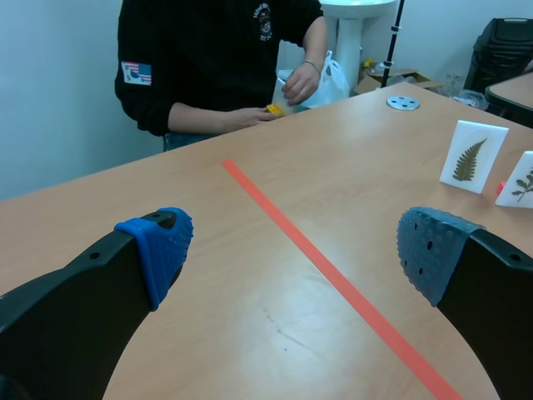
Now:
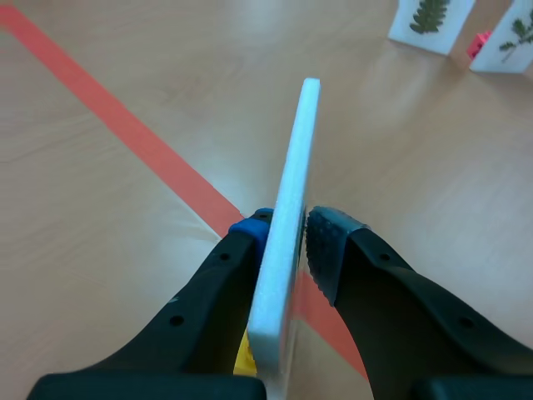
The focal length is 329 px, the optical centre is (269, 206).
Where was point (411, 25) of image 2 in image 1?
[453, 175]
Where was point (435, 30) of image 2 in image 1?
[469, 180]
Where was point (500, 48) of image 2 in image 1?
[513, 194]
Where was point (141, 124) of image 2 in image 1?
[294, 226]
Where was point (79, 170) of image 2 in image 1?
[267, 246]
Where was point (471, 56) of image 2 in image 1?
[496, 195]
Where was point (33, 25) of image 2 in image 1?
[241, 172]
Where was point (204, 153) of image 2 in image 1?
[324, 243]
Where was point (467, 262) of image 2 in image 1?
hidden
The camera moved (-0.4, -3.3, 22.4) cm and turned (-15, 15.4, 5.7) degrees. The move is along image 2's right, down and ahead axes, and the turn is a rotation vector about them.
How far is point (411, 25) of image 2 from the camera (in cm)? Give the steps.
Match in image 1: (453, 175)
Lens distortion: small
Corrected for the turn = (453, 175) rotated by (15, -15.4, -5.7) degrees = (350, 78)
Shift in x = 350 − 411 = -61 px
Pixels from centre = 350 − 269 = 81 px
Depth = (focal length × move right − pixels from centre × move ahead) / shift = (329 × (-0.4) − 81 × 22.4) / (-61) = (-131.6 − 1814.4) / (-61) = -1946 / (-61) = 31.9 cm
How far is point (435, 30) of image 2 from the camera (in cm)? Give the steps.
Match in image 1: (469, 180)
Lens distortion: small
Corrected for the turn = (469, 180) rotated by (15, -15.4, -5.7) degrees = (363, 83)
Shift in x = 363 − 435 = -72 px
Pixels from centre = 363 − 269 = 94 px
Depth = (focal length × move right − pixels from centre × move ahead) / shift = (329 × (-0.4) − 94 × 22.4) / (-72) = (-131.6 − 2105.6) / (-72) = -2237.2 / (-72) = 31.1 cm
